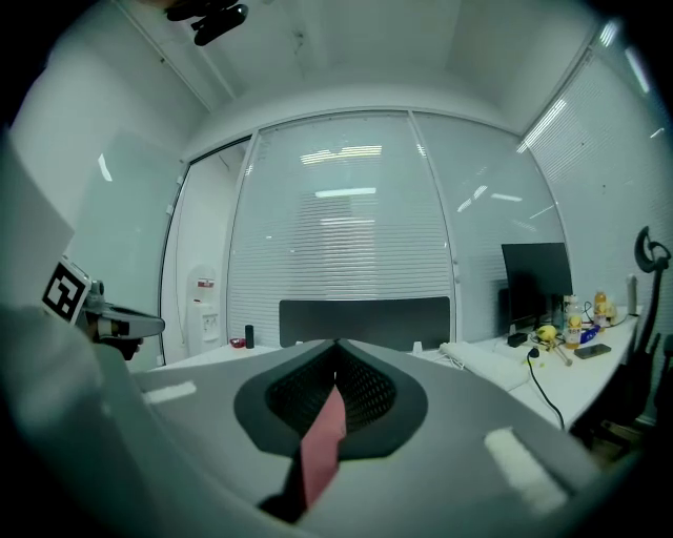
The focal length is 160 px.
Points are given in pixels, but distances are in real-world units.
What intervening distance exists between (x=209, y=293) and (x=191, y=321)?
0.40 meters

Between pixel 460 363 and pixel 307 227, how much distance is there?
2.929 ft

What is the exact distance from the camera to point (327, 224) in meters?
0.80

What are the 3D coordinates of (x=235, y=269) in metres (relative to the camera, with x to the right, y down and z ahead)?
(-0.594, 0.046, 0.846)

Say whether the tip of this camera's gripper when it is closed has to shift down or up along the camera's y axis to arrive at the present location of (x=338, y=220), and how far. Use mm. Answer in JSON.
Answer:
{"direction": "up", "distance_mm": 267}

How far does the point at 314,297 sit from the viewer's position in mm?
747

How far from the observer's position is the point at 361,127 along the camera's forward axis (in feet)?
2.96

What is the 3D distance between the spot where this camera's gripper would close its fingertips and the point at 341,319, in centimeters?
60.6

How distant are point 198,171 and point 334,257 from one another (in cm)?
233.3

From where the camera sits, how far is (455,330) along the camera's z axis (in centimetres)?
60.3

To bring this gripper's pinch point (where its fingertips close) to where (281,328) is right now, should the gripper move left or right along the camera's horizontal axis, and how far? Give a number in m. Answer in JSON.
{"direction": "left", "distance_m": 0.255}

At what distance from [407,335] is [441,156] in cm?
105.5

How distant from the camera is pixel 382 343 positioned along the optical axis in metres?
0.64

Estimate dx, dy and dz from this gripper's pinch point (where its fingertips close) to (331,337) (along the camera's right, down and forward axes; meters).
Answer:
(-0.011, 0.287, 0.564)

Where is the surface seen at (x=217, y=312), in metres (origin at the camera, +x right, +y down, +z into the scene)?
(-1.455, 0.625, 1.640)

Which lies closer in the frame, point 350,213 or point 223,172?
point 350,213

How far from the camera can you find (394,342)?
0.63 metres

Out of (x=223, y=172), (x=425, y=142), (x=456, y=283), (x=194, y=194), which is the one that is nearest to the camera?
(x=456, y=283)

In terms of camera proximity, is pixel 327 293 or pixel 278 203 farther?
pixel 278 203

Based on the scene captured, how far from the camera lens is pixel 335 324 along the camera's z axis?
67.7cm

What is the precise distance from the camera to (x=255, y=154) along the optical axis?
1000mm

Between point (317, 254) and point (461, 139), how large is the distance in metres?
1.28

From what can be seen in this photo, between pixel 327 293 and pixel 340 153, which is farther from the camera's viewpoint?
pixel 340 153

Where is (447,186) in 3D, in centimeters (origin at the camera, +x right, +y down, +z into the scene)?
(62.9, -42.5, 74.2)

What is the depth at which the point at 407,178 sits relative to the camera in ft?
2.58

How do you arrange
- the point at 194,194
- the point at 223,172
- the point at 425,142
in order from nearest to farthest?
the point at 425,142 → the point at 194,194 → the point at 223,172

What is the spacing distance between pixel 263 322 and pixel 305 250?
0.44 metres
